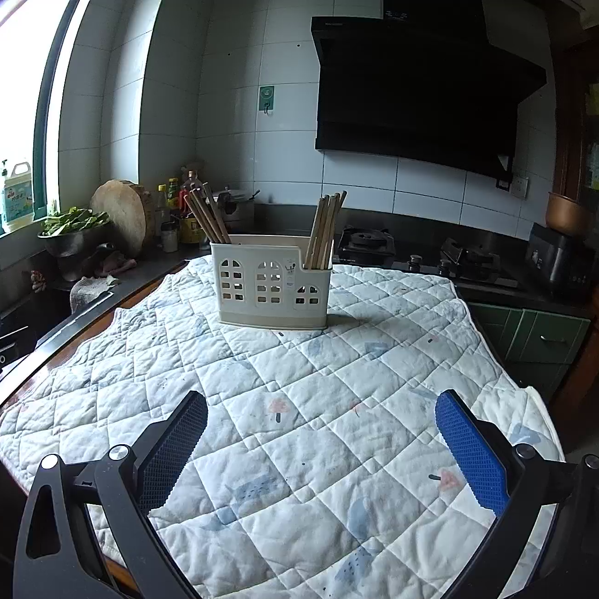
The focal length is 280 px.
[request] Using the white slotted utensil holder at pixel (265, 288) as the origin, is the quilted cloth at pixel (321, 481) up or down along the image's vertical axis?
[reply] down
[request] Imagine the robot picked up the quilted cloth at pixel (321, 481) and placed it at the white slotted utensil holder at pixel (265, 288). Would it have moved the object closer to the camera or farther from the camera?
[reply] farther
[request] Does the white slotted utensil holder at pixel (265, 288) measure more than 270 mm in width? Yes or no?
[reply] No.
